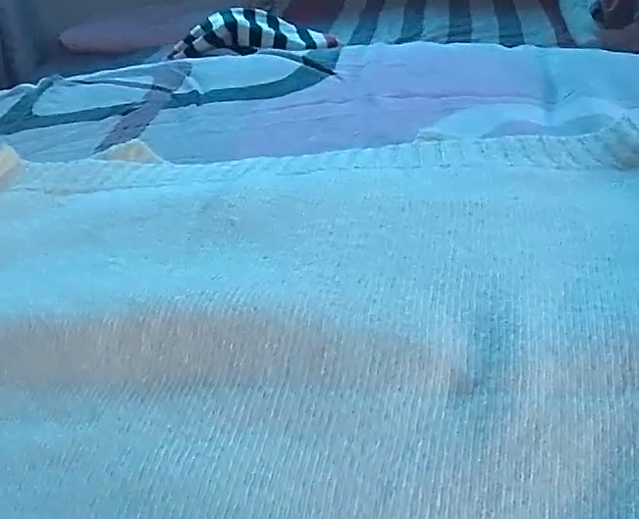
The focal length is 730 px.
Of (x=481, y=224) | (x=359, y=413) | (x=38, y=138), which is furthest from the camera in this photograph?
(x=38, y=138)

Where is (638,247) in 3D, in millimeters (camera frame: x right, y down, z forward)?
(110, -7, 241)

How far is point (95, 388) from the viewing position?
22.1 cm

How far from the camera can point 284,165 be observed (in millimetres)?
330

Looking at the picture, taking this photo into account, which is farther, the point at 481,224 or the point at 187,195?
the point at 187,195

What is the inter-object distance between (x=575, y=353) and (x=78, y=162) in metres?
0.283

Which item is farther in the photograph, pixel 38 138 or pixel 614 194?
pixel 38 138

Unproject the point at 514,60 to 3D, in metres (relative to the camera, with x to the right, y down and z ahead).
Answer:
(0.123, -0.136, 0.464)

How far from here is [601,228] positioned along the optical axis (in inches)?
10.03

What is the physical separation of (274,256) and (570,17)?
4.591 feet

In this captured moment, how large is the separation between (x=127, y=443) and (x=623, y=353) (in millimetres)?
146

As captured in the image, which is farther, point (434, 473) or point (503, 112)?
point (503, 112)

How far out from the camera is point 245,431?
0.201 m

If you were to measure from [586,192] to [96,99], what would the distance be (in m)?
0.367

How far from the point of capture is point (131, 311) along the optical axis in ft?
0.789

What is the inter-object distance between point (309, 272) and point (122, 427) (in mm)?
81

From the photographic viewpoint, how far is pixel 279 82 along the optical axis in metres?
0.470

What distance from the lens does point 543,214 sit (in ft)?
0.875

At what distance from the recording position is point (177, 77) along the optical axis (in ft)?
1.683

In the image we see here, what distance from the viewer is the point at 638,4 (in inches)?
48.16

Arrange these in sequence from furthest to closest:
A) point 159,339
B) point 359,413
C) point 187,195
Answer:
point 187,195 → point 159,339 → point 359,413

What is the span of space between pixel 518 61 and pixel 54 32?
1.976 meters

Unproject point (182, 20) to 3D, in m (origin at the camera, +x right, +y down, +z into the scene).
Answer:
(-0.361, -0.625, 1.804)
